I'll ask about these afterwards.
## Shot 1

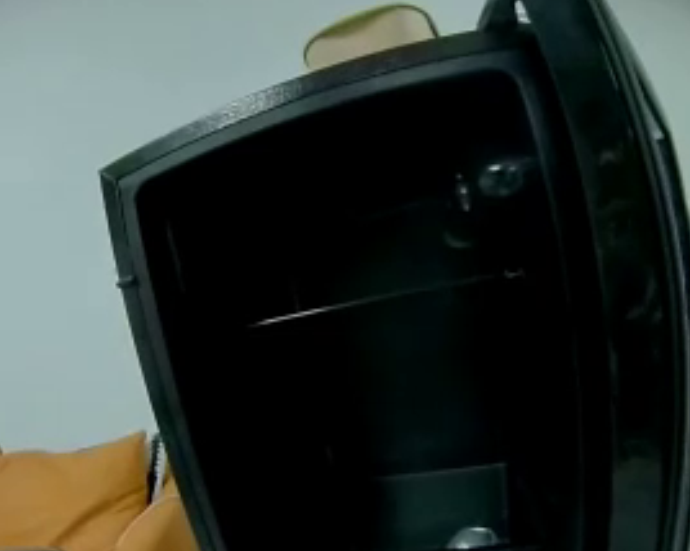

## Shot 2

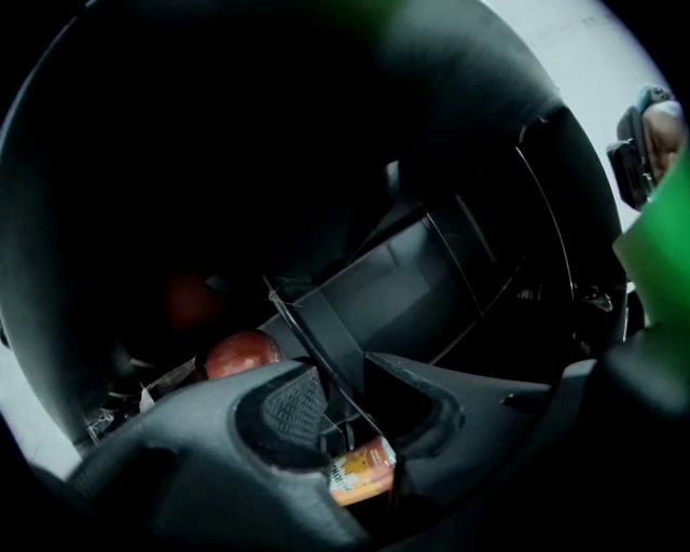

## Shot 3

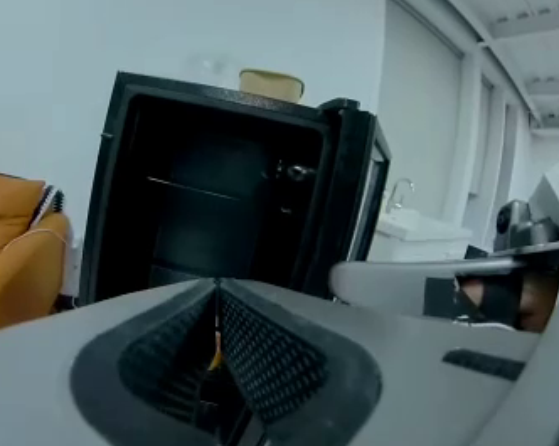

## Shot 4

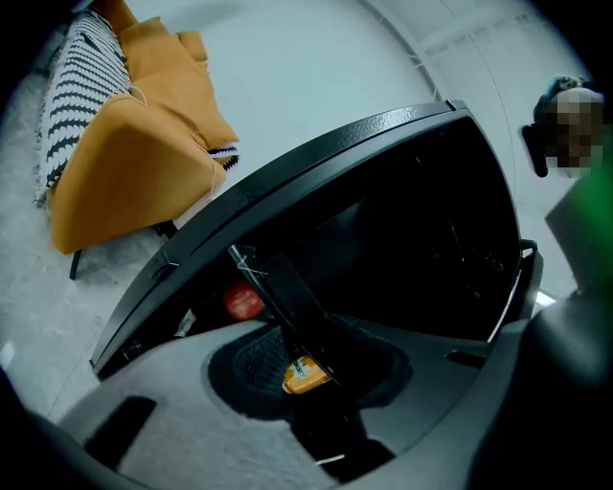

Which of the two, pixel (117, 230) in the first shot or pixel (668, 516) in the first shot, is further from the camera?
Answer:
pixel (117, 230) in the first shot
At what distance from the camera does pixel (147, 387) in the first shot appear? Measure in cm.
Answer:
30.2
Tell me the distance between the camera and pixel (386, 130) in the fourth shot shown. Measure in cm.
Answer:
9.2
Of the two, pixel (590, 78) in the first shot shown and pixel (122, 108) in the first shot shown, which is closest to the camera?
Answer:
pixel (590, 78) in the first shot shown
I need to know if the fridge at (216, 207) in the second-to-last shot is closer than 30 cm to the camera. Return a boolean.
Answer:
False
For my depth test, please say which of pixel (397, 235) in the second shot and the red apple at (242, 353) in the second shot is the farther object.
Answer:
pixel (397, 235) in the second shot
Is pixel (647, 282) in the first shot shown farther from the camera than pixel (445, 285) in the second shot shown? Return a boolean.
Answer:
False
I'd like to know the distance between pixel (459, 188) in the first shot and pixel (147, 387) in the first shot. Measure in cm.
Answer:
30.6
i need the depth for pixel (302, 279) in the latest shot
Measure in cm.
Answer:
37.8
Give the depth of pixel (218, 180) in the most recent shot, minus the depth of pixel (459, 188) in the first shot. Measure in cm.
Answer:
27.1
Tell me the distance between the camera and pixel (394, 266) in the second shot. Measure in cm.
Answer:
30.2
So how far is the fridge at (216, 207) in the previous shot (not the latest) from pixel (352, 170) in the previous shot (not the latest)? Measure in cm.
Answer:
41.0
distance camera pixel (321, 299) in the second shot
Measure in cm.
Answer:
28.2
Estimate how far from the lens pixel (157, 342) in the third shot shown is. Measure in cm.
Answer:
6.9
